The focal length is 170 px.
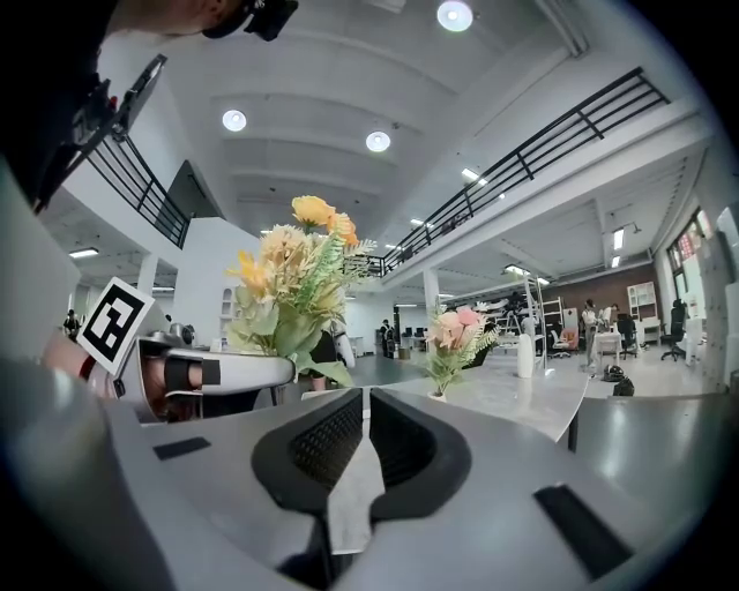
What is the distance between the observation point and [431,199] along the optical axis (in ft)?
15.514

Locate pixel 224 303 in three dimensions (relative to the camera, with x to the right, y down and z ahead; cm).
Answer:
(-251.7, 6.3, 251.0)

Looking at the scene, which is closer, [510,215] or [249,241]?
[510,215]

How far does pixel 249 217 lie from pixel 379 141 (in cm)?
513.5

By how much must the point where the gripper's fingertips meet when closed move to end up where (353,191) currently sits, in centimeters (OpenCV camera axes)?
(-50.3, -354.4, 495.5)

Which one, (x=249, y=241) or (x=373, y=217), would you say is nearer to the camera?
(x=249, y=241)

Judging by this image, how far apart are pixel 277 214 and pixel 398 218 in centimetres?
427.1

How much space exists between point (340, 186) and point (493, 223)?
15.007ft

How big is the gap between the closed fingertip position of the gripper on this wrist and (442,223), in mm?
3901

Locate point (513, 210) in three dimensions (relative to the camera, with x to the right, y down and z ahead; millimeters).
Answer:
(1889, -1170, 1763)

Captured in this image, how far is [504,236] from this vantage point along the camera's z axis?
210.8 cm

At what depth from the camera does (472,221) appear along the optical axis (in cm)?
232.5

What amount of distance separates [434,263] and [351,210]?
4.055 meters

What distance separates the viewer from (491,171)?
2059 mm

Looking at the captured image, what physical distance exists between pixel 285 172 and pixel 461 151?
4643 millimetres

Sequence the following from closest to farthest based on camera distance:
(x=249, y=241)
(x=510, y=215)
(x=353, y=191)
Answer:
(x=510, y=215) → (x=249, y=241) → (x=353, y=191)

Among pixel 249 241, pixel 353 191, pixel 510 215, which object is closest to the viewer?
pixel 510 215

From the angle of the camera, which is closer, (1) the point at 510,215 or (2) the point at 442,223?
(1) the point at 510,215

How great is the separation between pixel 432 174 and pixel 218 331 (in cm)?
586.2

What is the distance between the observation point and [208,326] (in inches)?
90.86

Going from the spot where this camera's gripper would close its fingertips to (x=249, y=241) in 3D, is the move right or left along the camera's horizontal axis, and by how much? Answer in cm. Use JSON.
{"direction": "left", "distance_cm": 245.5}

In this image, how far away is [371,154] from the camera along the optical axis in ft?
12.845

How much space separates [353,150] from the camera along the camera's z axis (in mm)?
3778

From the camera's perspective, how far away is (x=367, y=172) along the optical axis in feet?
14.726

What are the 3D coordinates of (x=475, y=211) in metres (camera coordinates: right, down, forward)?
(1.825, -1.519, 2.563)

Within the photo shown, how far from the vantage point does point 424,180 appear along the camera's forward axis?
4.041 meters
